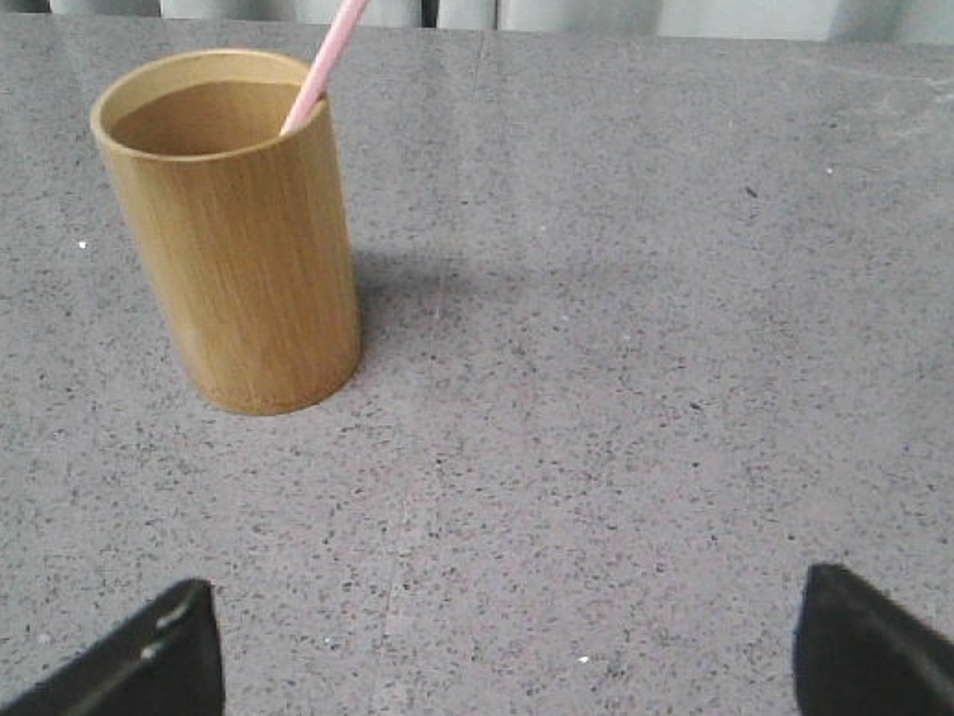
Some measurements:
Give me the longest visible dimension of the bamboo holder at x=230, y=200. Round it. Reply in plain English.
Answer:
Roughly 0.15 m.
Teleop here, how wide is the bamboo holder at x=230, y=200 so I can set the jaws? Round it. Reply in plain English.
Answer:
0.08 m
